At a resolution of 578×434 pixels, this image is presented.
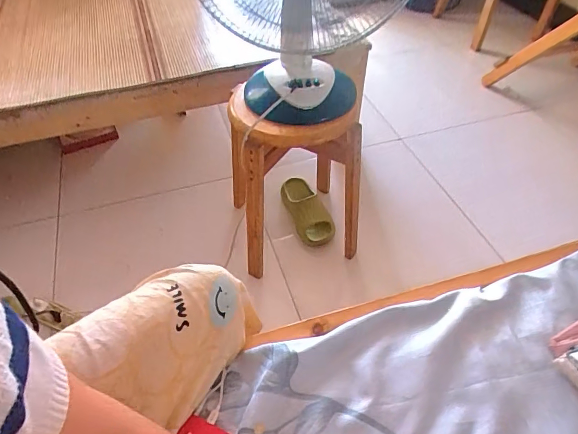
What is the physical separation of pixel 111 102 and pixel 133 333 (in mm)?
890

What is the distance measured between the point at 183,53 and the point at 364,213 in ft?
3.121

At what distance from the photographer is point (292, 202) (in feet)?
3.999

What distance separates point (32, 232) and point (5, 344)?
1.240m

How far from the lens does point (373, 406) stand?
21.17 inches

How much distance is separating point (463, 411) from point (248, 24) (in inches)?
28.50

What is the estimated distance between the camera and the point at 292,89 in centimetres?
88.0

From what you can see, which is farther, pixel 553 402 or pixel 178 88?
pixel 178 88

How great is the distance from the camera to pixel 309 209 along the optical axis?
1.198 m

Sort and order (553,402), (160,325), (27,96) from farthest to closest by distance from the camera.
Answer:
(27,96) → (553,402) → (160,325)

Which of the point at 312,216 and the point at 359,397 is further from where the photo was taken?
the point at 312,216

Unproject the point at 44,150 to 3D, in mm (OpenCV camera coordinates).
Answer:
(-844, -230, 1420)

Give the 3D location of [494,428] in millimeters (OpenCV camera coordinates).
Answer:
(260, 268, 521)

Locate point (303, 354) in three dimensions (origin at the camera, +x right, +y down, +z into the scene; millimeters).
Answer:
(21, 191, 573)

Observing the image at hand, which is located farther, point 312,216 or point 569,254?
point 312,216

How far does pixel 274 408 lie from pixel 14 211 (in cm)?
112.3

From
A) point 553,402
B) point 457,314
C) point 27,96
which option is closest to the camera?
point 553,402

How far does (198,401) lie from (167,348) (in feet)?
0.330

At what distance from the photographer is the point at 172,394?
1.574 feet

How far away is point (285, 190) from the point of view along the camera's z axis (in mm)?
1340

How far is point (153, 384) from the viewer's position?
1.516 feet

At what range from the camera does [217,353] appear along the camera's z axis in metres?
0.523

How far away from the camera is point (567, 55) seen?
1.716 m
